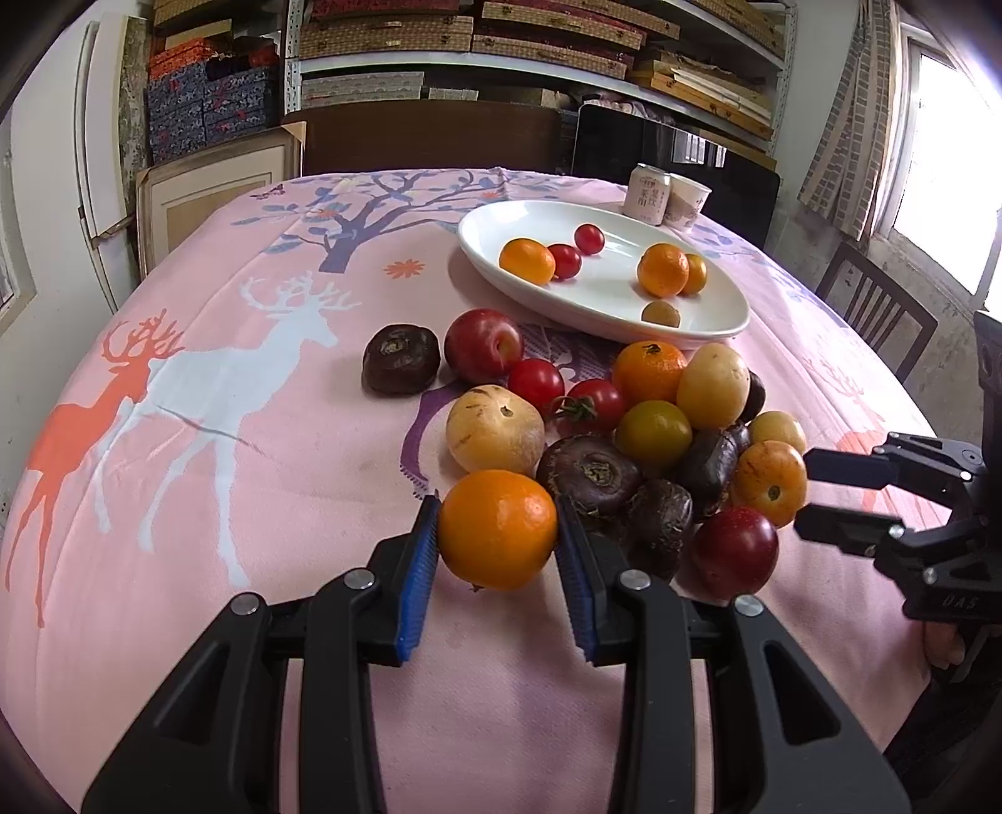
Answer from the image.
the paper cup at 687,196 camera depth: 18.4 in
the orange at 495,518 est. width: 1.3 in
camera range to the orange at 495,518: 3.9 in
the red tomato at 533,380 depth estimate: 7.1 in
